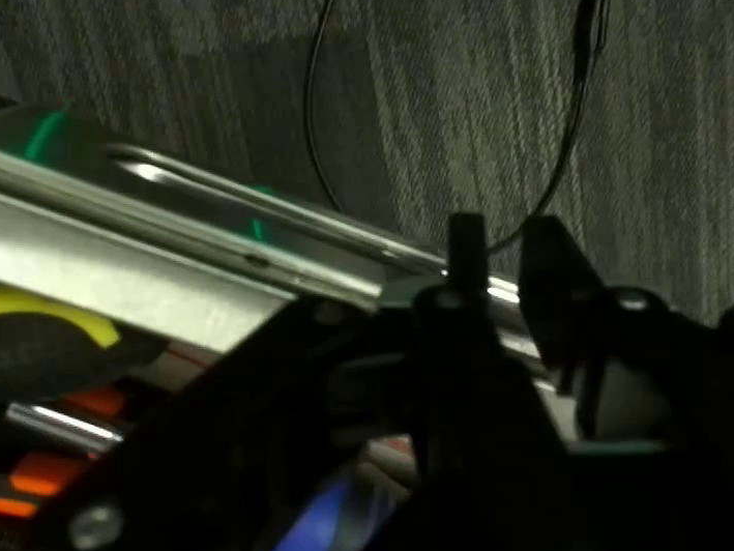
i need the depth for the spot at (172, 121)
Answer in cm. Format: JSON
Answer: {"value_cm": 86.3}
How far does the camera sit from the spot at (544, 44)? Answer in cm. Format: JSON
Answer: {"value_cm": 83.6}
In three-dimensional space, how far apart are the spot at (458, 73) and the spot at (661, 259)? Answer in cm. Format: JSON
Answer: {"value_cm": 34.7}
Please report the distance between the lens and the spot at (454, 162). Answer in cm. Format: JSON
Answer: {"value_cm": 88.4}
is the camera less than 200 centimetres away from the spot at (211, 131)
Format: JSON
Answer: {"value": true}
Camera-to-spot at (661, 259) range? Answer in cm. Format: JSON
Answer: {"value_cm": 93.6}
